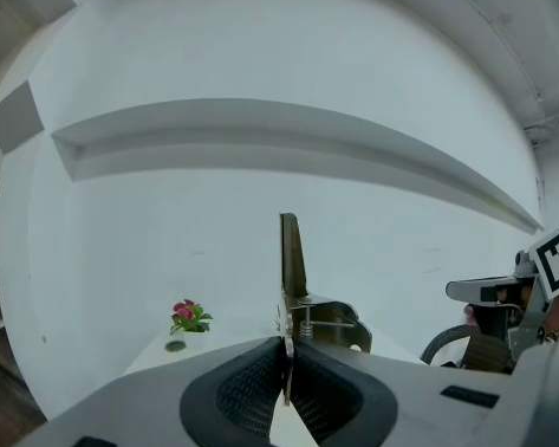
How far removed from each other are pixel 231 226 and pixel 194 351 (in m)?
0.419

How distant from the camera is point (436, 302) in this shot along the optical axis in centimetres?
74.4

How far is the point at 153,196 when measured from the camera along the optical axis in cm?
56.4

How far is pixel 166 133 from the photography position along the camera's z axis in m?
0.589

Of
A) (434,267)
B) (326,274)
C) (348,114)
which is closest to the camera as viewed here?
(348,114)

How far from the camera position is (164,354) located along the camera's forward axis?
1.268ft

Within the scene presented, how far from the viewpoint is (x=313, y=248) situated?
0.640 m

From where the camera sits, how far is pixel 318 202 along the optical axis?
66.1 cm

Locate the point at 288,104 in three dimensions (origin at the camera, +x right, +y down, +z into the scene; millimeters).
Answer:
(28, -364, 509)

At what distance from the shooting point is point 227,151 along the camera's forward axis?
2.042 feet

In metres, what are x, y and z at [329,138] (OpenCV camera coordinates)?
(0.197, -0.345, 0.691)

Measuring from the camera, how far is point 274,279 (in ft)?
1.984

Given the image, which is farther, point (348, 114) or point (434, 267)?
point (434, 267)

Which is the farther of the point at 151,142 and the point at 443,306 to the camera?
the point at 443,306

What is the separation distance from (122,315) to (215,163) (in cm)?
67.7

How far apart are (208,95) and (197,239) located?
452 mm

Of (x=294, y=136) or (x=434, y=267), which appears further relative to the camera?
(x=434, y=267)

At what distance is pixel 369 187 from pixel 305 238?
35.8 cm

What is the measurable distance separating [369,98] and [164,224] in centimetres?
84.4

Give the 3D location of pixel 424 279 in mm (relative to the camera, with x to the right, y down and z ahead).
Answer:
(748, 263, 733)

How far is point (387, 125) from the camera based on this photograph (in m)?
0.559

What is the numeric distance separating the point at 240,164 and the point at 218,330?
601 millimetres

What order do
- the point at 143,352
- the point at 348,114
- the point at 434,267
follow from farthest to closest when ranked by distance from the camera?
the point at 434,267, the point at 348,114, the point at 143,352
